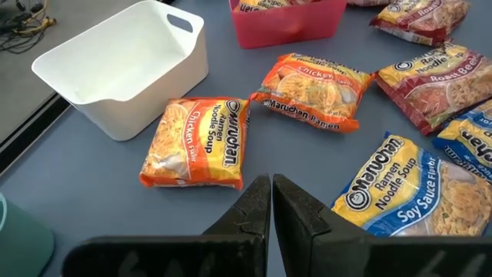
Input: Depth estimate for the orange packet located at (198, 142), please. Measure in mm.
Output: The camera is 272 mm from the orange packet located at (198, 142).
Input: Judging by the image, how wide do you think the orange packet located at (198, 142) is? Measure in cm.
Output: Around 10.6 cm, I'd say.
